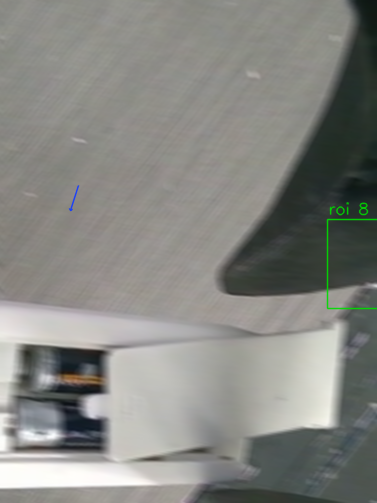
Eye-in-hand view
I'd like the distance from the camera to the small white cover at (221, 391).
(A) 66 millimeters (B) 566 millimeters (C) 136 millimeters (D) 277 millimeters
C
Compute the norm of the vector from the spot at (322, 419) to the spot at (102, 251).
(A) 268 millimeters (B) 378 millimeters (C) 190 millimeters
C
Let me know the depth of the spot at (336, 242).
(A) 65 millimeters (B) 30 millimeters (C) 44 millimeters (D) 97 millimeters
D
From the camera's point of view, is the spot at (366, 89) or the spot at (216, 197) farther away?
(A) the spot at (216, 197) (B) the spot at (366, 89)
A
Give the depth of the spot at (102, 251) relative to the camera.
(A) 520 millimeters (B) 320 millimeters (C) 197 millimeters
B
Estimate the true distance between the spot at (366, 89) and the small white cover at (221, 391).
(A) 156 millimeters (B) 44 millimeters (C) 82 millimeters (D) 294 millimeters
C
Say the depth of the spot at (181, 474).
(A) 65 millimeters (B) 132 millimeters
B
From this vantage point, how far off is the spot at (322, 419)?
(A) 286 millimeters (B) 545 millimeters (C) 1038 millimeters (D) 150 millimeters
D
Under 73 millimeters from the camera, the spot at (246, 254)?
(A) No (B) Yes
A
